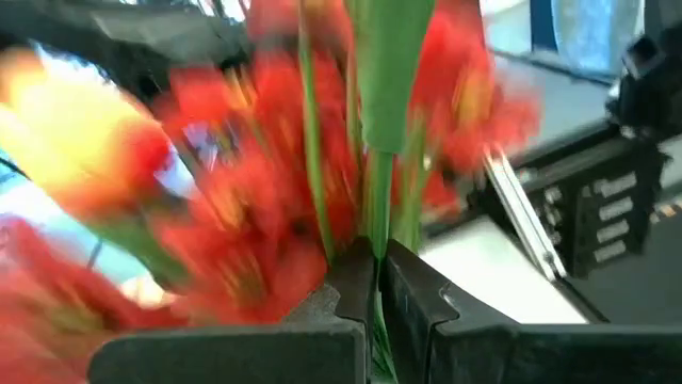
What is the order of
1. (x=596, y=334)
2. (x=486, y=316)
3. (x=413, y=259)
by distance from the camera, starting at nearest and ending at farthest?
(x=596, y=334) → (x=486, y=316) → (x=413, y=259)

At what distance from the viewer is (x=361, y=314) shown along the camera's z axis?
0.062 meters

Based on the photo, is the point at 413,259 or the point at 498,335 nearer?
the point at 498,335

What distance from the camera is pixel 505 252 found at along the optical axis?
0.356 m

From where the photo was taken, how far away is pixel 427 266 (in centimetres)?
8.3

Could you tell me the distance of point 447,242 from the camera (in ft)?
1.283

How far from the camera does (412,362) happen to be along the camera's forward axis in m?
0.070

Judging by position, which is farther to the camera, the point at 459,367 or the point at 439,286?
the point at 439,286

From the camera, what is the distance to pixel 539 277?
1.061ft

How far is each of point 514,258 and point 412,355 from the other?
0.321m

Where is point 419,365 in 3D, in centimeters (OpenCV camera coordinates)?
(1.4, 3.3, 6.6)

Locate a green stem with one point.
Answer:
(378, 181)

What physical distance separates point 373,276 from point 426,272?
0.012 metres

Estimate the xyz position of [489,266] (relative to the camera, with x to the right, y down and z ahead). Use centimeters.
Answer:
(14.8, 7.2, 35.1)

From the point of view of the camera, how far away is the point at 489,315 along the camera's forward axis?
0.060m

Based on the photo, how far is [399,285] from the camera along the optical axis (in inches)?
3.06

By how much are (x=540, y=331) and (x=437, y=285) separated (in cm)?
3.8
